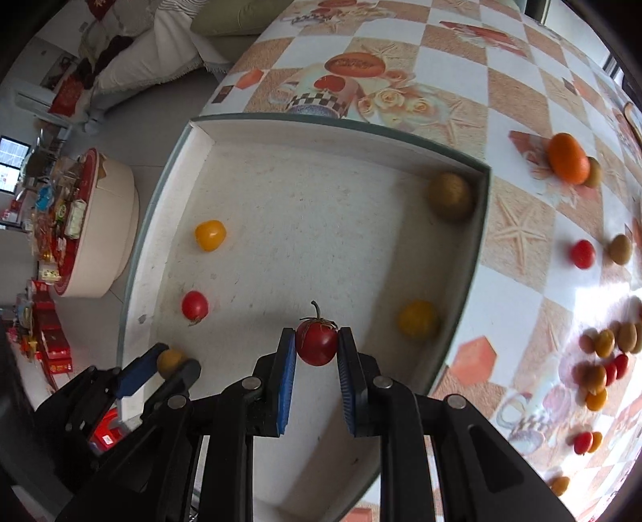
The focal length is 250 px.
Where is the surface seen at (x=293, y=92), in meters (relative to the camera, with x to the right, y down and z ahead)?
(-0.018, -0.152, 0.165)

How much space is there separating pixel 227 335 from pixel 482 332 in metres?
0.163

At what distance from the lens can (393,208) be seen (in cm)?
13.7

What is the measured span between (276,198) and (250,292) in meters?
0.063

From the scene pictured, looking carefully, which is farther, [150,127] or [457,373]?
[150,127]

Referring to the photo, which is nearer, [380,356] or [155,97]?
[380,356]

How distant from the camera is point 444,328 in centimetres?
10.4

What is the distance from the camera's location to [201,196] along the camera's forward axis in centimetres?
17.6

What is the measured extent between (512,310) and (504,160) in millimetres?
101

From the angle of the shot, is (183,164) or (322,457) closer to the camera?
(322,457)

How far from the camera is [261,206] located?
0.522 feet

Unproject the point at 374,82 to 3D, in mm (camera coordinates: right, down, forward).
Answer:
(47, -150, 147)

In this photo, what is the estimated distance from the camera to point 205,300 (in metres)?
0.154

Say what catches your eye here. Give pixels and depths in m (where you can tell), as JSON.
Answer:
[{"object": "checkered tablecloth", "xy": [517, 289], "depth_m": 0.114}, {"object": "stem", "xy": [317, 310], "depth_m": 0.139}, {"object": "red cherry tomato", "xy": [582, 253]}, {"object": "kiwi", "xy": [619, 249]}]

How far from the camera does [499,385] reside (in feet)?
0.367

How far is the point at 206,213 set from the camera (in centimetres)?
17.2

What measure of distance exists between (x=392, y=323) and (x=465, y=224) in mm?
71

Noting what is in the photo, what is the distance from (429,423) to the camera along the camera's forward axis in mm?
62
